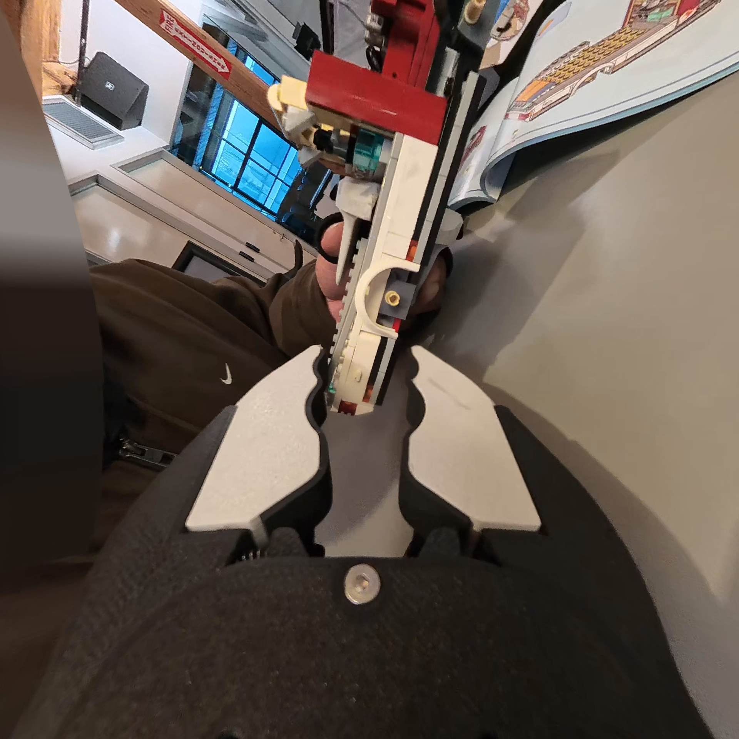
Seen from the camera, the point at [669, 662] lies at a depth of 45 millimeters.
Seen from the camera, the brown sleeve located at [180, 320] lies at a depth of 329 millimeters.
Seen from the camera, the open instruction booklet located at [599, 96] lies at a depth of 176 millimeters.
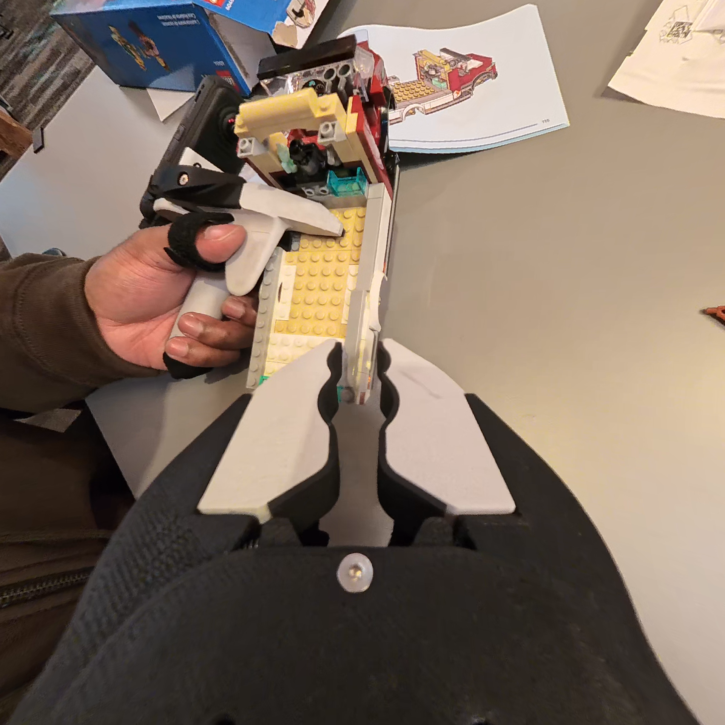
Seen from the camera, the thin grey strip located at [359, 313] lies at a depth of 150 millimeters.
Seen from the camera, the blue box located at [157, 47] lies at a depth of 318 millimeters.
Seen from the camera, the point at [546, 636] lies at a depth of 43 millimeters.
